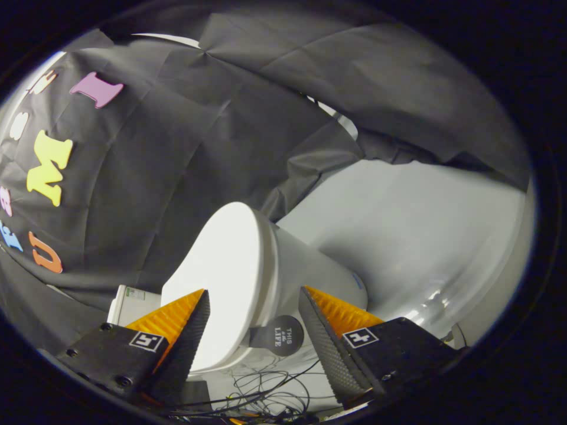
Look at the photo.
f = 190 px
<question>The point at column 396, row 248 — depth, in centimeters? Round it.</question>
<answer>roughly 47 centimetres</answer>
<question>Tell me how far it is between the point at column 139, row 170 and the point at column 396, row 248. (in centimeters) Round it.</question>
<answer>roughly 106 centimetres</answer>
<question>For the point at column 200, row 252 and the point at column 139, row 170, which is farther from the camera?</question>
<answer>the point at column 139, row 170</answer>
<question>Which is farther away in this picture, the point at column 161, row 286 or the point at column 191, row 110?</question>
<answer>the point at column 161, row 286</answer>
<question>Is the point at column 114, row 130 in excess of 30 centimetres from the lens? Return a boolean.</question>
<answer>true</answer>
<question>quick q: the point at column 198, row 115 under 30 centimetres from the cam? Return a boolean.</question>
<answer>false</answer>
